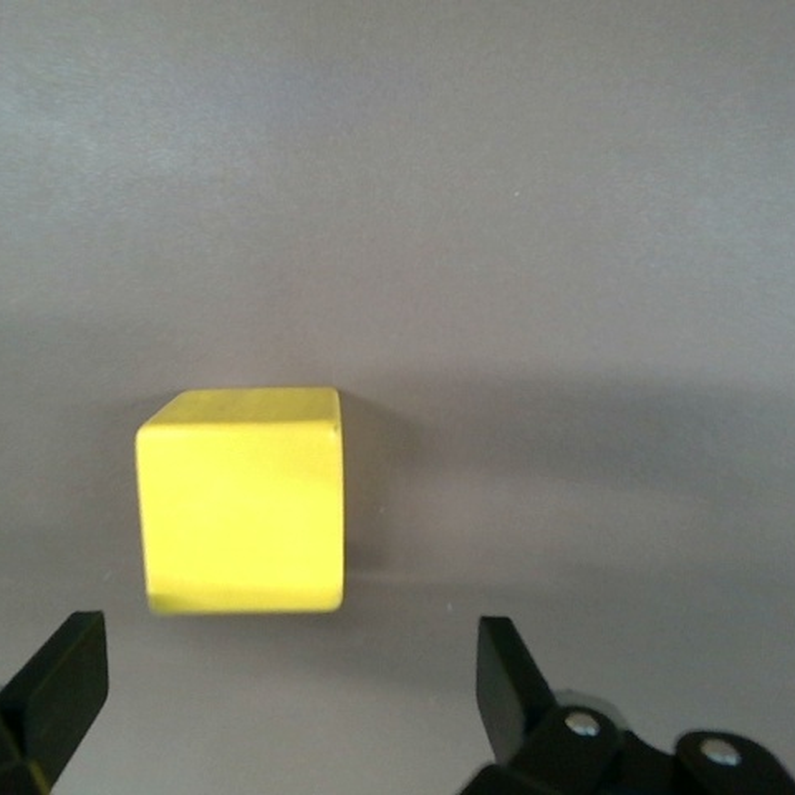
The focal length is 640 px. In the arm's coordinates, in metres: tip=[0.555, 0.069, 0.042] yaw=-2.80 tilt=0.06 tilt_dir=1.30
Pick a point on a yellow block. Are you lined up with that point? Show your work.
Yellow block: at (239, 464)
Where the gripper would land: (310, 558)
Offset right in the image ≈ -0.014 m
Offset up in the image ≈ 0.045 m
Image right, in the arm's axes = (cos(yaw), sin(yaw)) = (cos(-2.80), sin(-2.80)) = (-0.942, -0.335)
Image up, in the arm's axes = (-sin(yaw), cos(yaw)) = (0.335, -0.942)
Move = offset right · image right + offset up · image up = -0.014 · (-0.942, -0.335) + 0.045 · (0.335, -0.942) = (0.028, -0.038) m
Target = tip + move = (0.555, 0.069) + (0.028, -0.038) = (0.583, 0.031) m
Distance to move = √(0.028² + (-0.038)²) = 0.047 m
Lined up (within 0.02 m)? 0.047 ≥ 0.02, so no
